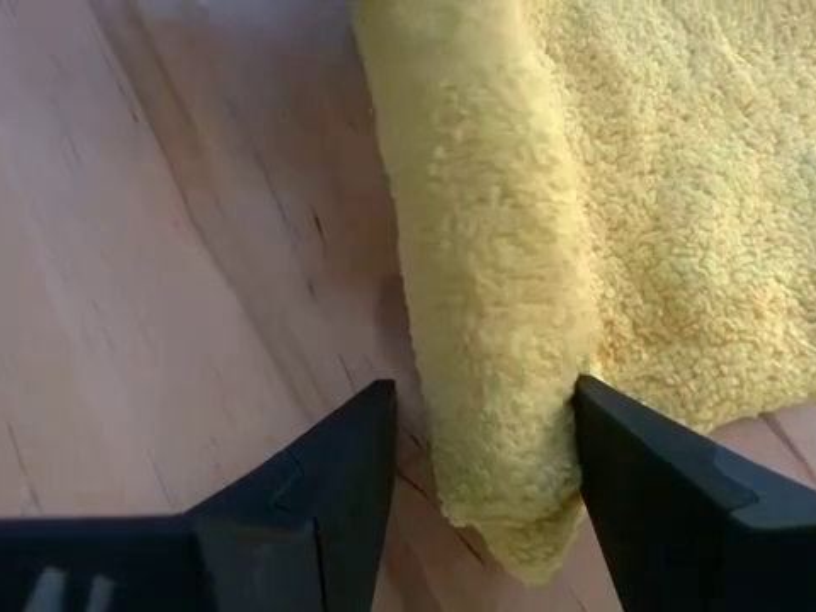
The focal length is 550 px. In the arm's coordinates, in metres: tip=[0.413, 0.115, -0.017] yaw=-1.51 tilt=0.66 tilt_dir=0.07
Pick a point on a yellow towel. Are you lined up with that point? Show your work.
Yellow towel: at (677, 167)
Going straight down, the gripper lands at: (487, 401)
Gap right in the picture ≈ 0.048 m
Gap up in the picture ≈ 0.058 m
Picture right, in the arm's axes = (cos(yaw), sin(yaw)) = (cos(-1.51), sin(-1.51)) = (0.061, -0.998)
Picture up, in the arm's axes = (-sin(yaw), cos(yaw)) = (0.998, 0.061)
Move = gap right × picture right + gap up × picture up = 0.048 × (0.061, -0.998) + 0.058 × (0.998, 0.061) = (0.061, -0.044) m
New position = tip + move = (0.413, 0.115) + (0.061, -0.044) = (0.474, 0.071) m
Distance to move = √(0.061² + (-0.044)²) = 0.075 m
Lined up (within 0.02 m)? 0.075 ≥ 0.02, so no
